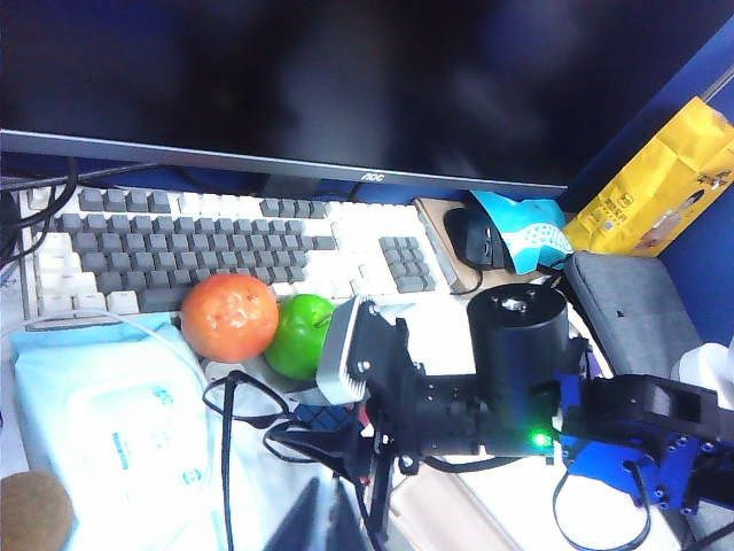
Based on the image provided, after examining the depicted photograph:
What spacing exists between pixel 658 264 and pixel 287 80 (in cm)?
75.1

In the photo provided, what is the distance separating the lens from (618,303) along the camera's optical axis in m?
0.717

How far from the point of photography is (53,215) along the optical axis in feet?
1.427

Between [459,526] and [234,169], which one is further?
[459,526]

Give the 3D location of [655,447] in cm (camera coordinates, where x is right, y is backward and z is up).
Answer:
(15.9, -29.9, -9.7)

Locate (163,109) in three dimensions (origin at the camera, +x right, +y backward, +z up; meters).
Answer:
(-0.134, -0.329, 0.105)

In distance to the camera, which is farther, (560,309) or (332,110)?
(332,110)

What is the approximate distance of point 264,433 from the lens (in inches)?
18.00

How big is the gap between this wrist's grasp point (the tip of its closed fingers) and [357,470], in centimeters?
26.6

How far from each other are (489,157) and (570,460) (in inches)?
12.38

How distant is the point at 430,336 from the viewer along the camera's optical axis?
0.623 m

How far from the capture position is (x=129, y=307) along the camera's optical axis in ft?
1.412

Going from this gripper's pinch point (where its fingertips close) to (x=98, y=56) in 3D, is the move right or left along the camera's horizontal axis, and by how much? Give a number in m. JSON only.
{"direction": "left", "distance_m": 0.142}

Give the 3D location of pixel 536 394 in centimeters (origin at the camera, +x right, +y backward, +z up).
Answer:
(9.9, -32.3, -7.3)

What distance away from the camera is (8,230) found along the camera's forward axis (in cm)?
41.6

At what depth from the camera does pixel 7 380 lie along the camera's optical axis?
14.66 inches

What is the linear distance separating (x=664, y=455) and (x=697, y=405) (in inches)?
1.59

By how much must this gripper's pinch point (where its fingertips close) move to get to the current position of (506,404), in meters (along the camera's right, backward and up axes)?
(0.092, -0.239, -0.044)

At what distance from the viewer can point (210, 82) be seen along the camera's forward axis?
0.326 meters

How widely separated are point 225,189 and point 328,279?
15.4 cm

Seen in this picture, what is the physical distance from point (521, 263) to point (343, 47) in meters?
0.488

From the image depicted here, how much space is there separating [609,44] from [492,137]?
12.4cm

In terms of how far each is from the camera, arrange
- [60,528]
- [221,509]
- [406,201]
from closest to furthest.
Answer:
1. [60,528]
2. [221,509]
3. [406,201]

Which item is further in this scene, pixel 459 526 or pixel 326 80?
pixel 459 526

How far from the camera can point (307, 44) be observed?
1.086 feet

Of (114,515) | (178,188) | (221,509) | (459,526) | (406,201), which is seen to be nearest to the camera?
(114,515)

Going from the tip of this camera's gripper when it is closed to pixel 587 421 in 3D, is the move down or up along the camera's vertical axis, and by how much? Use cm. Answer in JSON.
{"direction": "down", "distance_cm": 5.0}
